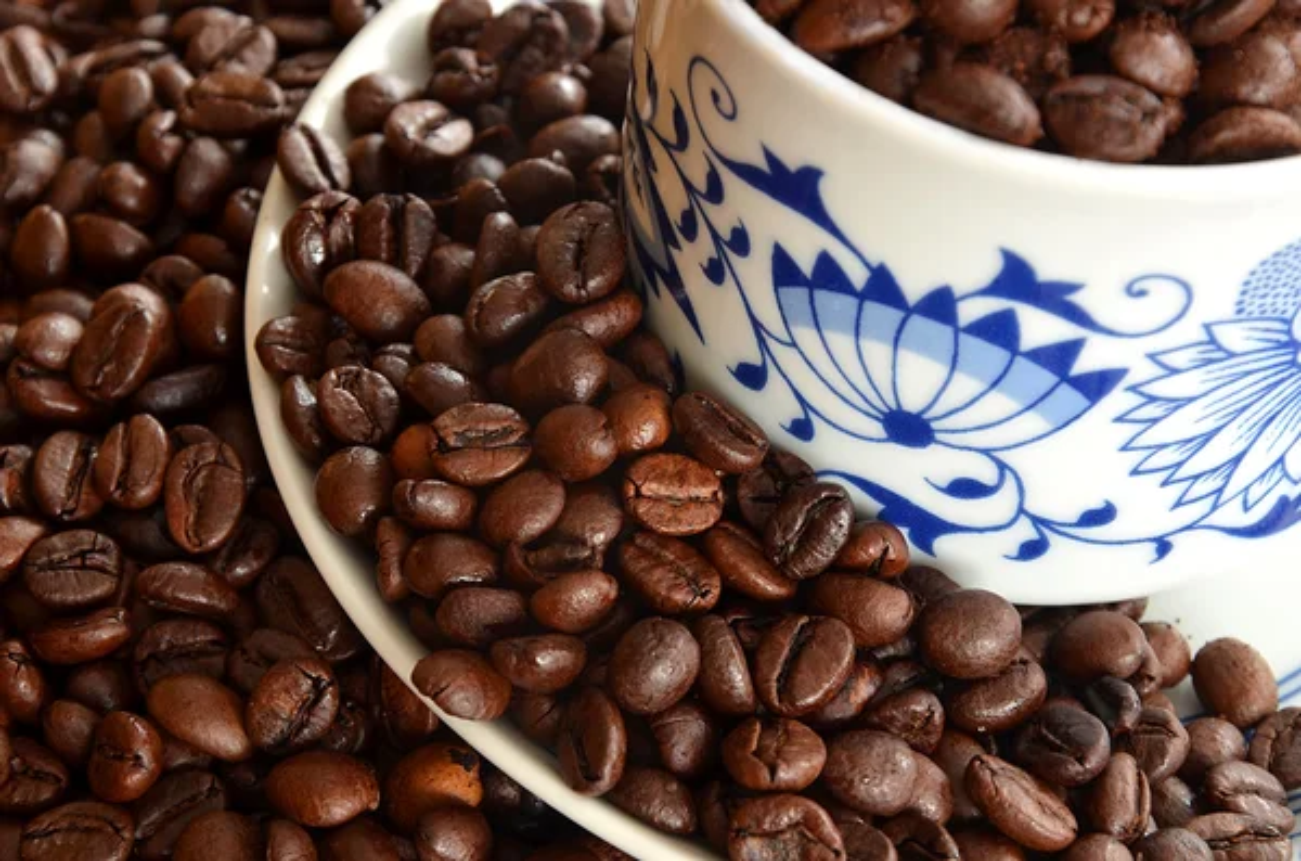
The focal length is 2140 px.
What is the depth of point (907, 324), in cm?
20.2
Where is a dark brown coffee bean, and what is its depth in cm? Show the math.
Position in the image: (981, 103)
Edges: (918, 83), (1041, 124)
Size in the image = √((1041 − 918)² + (124 − 83)²) = 130 px
Physical size ≈ 1.2 cm
Depth = focal length × physical size / size in the image = 2140 × 1.2 / 130 = 19.8 cm
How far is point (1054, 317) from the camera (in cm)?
19.6
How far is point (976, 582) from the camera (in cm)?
23.2
